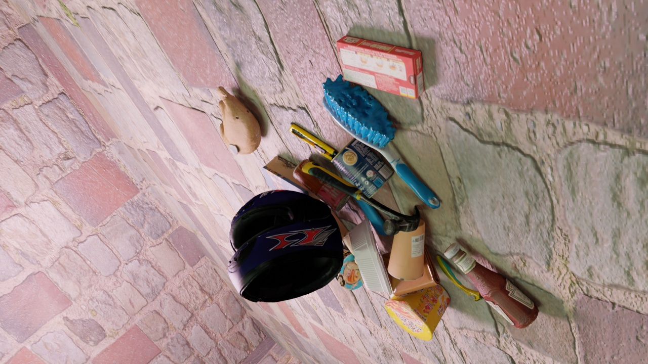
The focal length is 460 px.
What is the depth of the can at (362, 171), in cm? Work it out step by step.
Opposite edges: (342, 148), (381, 186)
Actual size parallel to the image plane: about 11.0 cm
Size in the image = sqrt((381 - 342)^2 + (186 - 148)^2) = 54 px
Depth = focal length * actual size / size in the image = 460 * 11.0 / 54 = 93.7 cm
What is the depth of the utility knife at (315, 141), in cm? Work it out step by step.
Opposite edges: (290, 124), (334, 156)
Actual size parallel to the image plane: about 12.7 cm
Size in the image = sqrt((334 - 290)^2 + (156 - 124)^2) = 54 px
Depth = focal length * actual size / size in the image = 460 * 12.7 / 54 = 108.2 cm
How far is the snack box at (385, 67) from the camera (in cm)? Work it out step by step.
Opposite edges: (338, 56), (423, 74)
Actual size parallel to the image plane: about 14.0 cm
Size in the image = sqrt((423 - 338)^2 + (74 - 56)^2) = 87 px
Depth = focal length * actual size / size in the image = 460 * 14.0 / 87 = 74.0 cm
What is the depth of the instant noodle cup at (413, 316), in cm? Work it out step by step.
Opposite edges: (384, 303), (449, 303)
Actual size parallel to the image plane: about 16.1 cm
Size in the image = 449 - 384 = 65 px
Depth = focal length * actual size / size in the image = 460 * 16.1 / 65 = 113.9 cm
